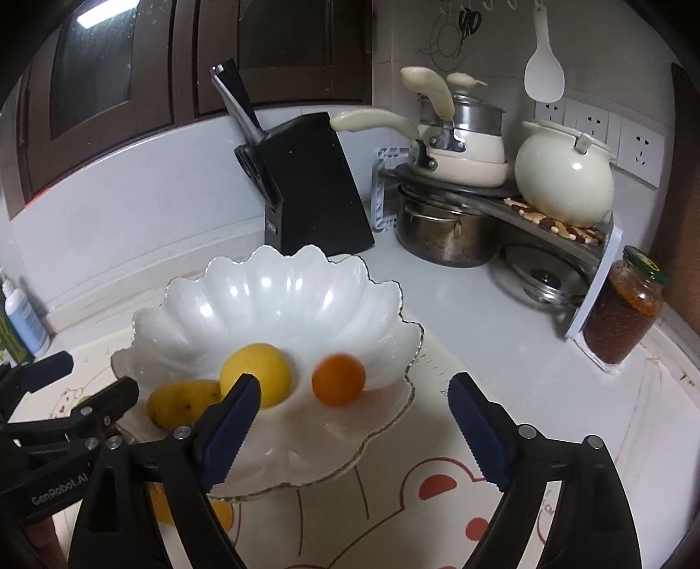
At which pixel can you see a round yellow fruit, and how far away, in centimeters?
(271, 367), 20.8 centimeters

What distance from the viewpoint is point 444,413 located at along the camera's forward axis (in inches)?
8.79

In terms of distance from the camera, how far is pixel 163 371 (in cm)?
22.2

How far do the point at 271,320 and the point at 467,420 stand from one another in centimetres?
26.7

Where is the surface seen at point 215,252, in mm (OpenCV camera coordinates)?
(-239, -83, 418)

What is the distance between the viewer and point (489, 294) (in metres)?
0.369

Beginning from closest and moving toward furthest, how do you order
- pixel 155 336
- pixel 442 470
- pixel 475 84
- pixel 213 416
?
pixel 213 416
pixel 442 470
pixel 155 336
pixel 475 84

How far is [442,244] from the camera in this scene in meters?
0.401

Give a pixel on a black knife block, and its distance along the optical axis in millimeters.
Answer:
(310, 188), 338 millimeters

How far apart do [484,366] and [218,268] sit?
333 mm

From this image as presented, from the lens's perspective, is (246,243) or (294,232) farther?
(246,243)

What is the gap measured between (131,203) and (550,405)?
0.628 meters

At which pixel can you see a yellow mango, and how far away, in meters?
(184, 401), 0.176 meters

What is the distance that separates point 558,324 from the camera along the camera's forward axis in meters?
0.311

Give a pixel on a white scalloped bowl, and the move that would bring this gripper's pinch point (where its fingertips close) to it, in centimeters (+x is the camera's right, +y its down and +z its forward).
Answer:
(270, 298), offset (-10.2, -4.0, 18.9)

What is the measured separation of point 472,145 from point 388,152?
0.526 feet

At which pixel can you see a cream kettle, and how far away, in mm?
(565, 175), 229 mm

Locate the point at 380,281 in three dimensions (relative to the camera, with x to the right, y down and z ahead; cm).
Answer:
(3.9, -2.9, 39.1)

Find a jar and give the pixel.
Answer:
(626,305)

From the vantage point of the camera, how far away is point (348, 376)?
214 millimetres

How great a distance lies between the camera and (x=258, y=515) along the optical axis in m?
0.147

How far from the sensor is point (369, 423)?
17.4 centimetres

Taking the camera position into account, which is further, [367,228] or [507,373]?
[367,228]
